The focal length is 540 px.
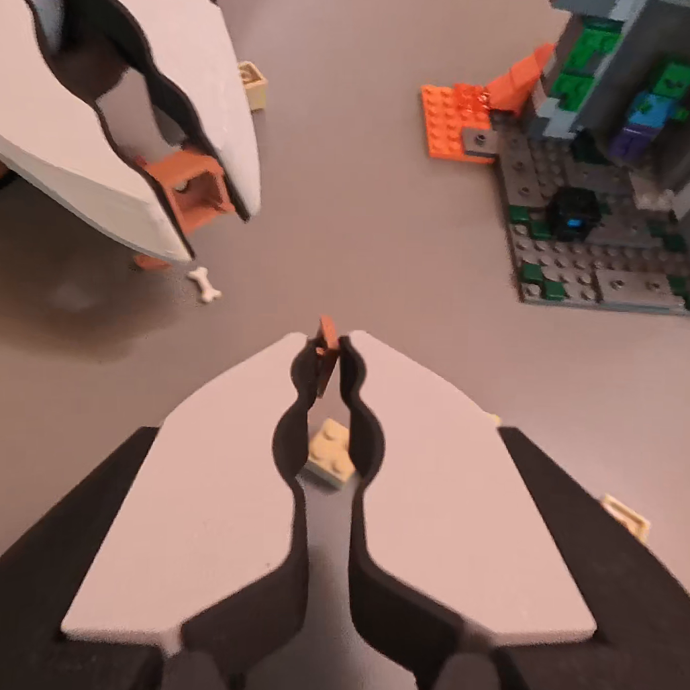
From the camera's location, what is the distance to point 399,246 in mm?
232

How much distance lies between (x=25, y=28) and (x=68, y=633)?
14.2cm

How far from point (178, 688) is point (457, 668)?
30 millimetres

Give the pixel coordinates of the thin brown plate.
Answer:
[325,355]

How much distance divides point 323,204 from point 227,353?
0.084 m

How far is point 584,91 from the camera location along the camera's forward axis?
24.9 cm

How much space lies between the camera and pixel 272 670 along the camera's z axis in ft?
0.477

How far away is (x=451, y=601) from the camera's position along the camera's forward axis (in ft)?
0.215

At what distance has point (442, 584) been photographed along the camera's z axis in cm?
6.8

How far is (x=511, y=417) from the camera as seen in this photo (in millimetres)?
199

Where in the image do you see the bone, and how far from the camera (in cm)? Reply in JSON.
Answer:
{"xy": [205, 284], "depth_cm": 20.3}

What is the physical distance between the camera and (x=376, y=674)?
0.489 feet

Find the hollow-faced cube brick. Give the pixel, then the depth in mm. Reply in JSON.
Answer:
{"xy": [198, 191], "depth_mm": 157}

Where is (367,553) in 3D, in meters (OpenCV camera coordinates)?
(0.003, 0.028, 0.071)

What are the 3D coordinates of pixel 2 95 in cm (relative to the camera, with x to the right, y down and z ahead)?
(-8.4, -6.0, 13.3)

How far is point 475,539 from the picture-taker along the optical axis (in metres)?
0.074
